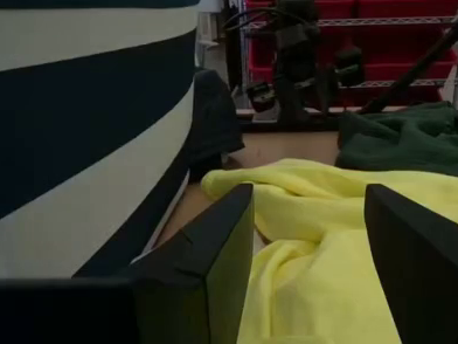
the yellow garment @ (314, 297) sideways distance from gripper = Right 1 cm
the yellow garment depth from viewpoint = 23 cm
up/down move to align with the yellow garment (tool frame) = Down 12 cm
